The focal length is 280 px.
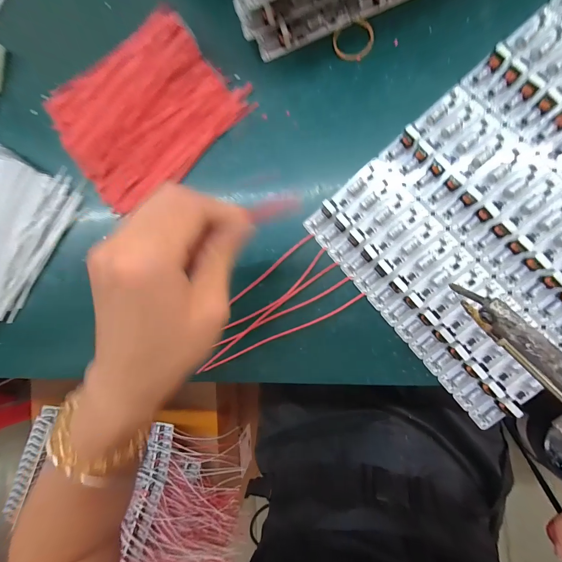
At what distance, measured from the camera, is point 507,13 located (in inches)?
7.51

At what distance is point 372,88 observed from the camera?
0.211 meters

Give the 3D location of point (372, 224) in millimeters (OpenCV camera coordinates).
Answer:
(70, -43, 207)

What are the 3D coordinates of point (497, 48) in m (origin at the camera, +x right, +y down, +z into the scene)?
(0.147, -0.158, 0.179)

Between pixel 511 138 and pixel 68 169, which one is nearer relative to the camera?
pixel 511 138

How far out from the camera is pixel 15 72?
0.985ft

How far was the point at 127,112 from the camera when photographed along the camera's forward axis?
0.243 m

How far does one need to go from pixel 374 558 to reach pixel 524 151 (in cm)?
32.5

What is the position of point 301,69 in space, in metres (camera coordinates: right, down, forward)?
(0.018, -0.175, 0.226)

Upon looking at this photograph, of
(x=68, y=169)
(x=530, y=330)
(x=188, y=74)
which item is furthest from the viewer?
(x=68, y=169)

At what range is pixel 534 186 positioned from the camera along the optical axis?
18.2 cm

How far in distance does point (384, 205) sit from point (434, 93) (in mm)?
91

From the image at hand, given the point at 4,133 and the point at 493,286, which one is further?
the point at 4,133

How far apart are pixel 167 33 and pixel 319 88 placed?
13.2 centimetres

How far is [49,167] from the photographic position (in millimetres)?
276

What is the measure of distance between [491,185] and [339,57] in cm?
15.4

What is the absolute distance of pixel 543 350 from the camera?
0.124 meters

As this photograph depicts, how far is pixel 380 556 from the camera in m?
0.217

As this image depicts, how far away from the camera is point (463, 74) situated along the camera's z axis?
0.194m

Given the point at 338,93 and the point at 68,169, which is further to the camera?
the point at 68,169

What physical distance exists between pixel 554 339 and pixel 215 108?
12.17 inches

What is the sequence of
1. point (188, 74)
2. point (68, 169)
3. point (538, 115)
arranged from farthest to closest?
1. point (68, 169)
2. point (188, 74)
3. point (538, 115)

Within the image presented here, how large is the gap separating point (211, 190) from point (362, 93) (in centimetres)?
14.4
